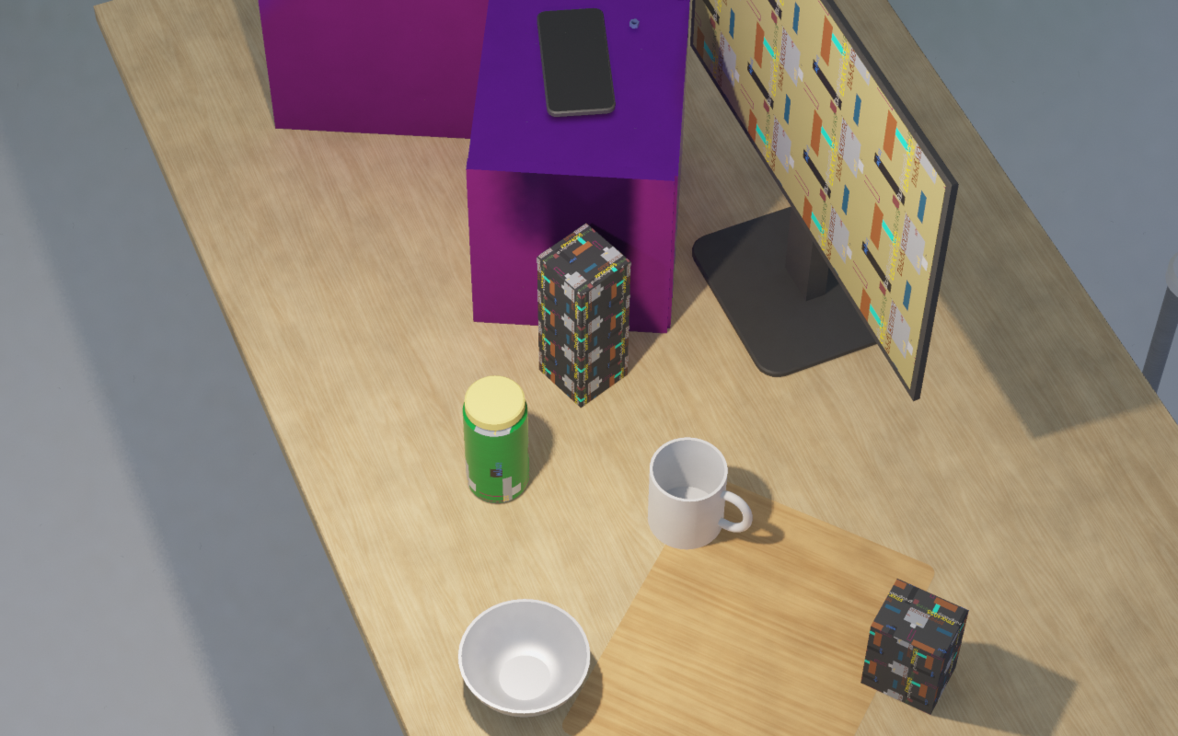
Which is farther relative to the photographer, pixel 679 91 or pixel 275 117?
pixel 275 117

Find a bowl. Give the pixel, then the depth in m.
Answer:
(524, 657), 2.743 m

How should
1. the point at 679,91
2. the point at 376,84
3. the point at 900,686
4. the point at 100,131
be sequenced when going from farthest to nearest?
the point at 100,131 → the point at 376,84 → the point at 679,91 → the point at 900,686

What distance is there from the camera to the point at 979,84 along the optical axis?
4359mm

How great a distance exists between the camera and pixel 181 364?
4.00 m

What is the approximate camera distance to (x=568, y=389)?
2939 mm

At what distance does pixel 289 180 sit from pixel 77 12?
4.766 ft

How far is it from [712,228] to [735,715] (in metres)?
0.66

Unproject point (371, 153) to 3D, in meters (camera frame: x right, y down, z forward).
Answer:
(-0.264, -0.260, 3.168)

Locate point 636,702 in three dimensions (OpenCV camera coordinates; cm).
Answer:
(4.9, 34.7, 271.6)

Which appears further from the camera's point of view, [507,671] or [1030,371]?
[1030,371]

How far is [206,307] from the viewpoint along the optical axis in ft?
13.35

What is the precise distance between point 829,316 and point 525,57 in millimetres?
463

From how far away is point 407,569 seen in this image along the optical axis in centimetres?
281.3

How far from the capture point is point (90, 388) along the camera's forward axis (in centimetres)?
397.3

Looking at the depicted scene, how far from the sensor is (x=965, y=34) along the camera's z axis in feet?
14.53

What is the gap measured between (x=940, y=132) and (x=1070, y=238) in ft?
3.37

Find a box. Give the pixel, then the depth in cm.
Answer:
(914, 646), 262.6 cm

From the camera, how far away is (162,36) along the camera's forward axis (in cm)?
328.3
